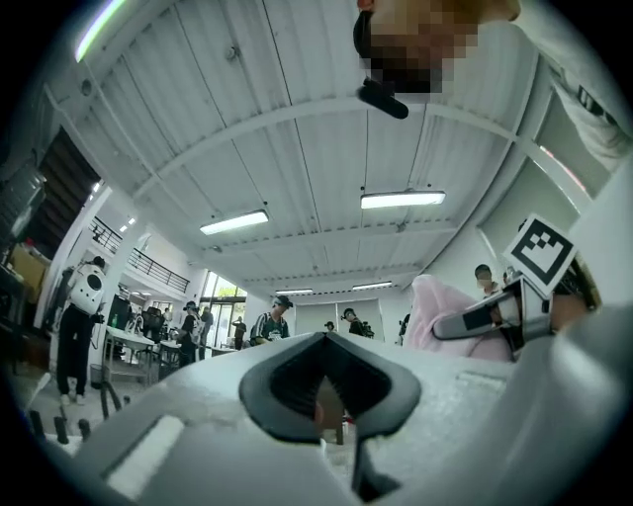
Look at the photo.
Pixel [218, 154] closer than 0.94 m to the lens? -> no
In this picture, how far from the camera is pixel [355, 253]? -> 3.33 m
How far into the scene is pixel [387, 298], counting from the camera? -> 4.80 m
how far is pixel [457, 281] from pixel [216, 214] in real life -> 4.88 m
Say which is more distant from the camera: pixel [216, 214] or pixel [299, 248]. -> pixel [299, 248]
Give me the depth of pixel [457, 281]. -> 2.59 m
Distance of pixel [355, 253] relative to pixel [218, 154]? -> 3.01 m
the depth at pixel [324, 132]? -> 1.28 m
